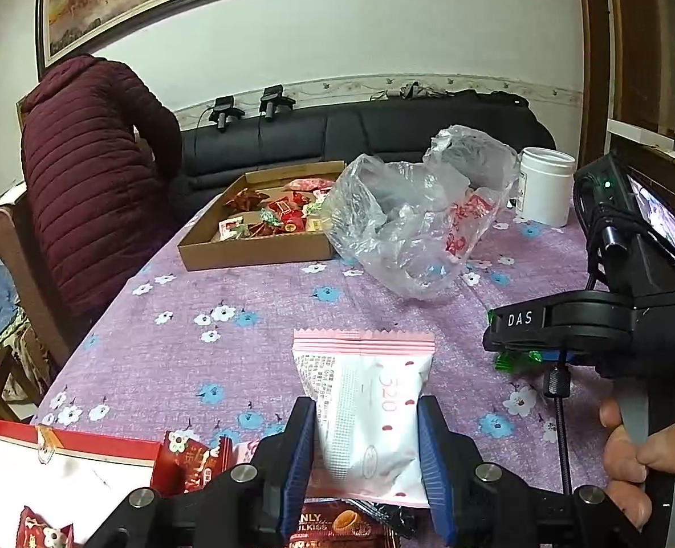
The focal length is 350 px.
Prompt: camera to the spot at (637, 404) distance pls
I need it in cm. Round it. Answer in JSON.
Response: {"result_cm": 10}

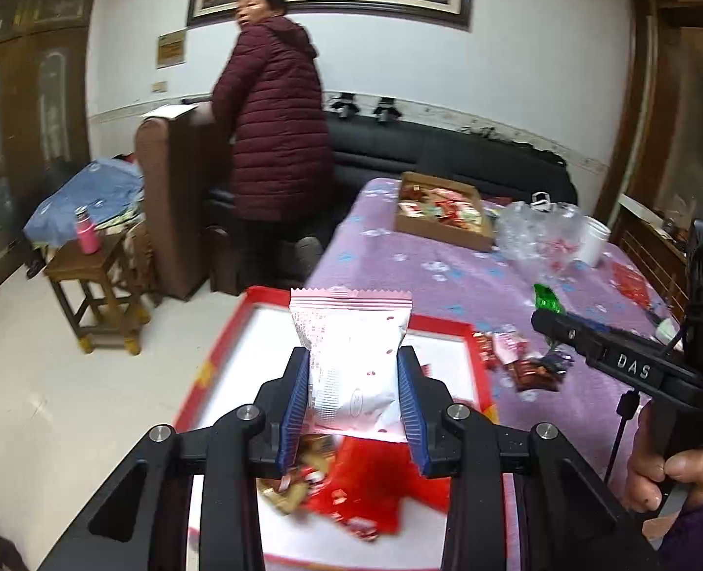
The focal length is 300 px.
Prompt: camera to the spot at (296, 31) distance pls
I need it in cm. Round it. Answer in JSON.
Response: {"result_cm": 75}

